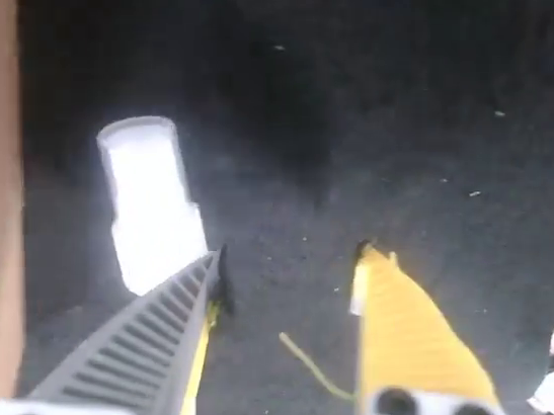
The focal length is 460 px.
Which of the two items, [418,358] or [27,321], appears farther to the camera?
[27,321]

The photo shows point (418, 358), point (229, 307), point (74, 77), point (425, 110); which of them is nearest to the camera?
point (418, 358)

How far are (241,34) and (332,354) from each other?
0.441 ft

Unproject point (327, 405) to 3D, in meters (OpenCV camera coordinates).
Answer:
(0.023, 0.090, 0.212)

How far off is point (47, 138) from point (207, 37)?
0.05m

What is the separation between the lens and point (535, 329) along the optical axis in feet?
0.69

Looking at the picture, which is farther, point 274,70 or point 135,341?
point 274,70

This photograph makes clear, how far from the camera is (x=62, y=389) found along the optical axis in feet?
0.27

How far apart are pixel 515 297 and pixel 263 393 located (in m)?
0.11

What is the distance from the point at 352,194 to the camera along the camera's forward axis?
0.15 m

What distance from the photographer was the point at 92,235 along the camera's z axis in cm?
14.2

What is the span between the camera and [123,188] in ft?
0.44

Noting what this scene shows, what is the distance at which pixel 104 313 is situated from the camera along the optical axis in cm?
15.9

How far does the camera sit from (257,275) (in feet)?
0.54

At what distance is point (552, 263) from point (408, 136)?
95 millimetres

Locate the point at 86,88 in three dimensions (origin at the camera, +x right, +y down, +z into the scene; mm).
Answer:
(-50, -31, 119)

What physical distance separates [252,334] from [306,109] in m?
0.09

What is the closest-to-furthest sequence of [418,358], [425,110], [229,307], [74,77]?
[418,358]
[74,77]
[425,110]
[229,307]

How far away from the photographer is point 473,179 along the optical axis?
0.16m

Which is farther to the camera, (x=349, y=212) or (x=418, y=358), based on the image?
(x=349, y=212)

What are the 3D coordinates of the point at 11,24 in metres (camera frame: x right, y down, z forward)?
(-0.061, -0.042, 0.105)

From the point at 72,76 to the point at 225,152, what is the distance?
0.148ft

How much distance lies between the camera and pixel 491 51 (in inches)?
5.29
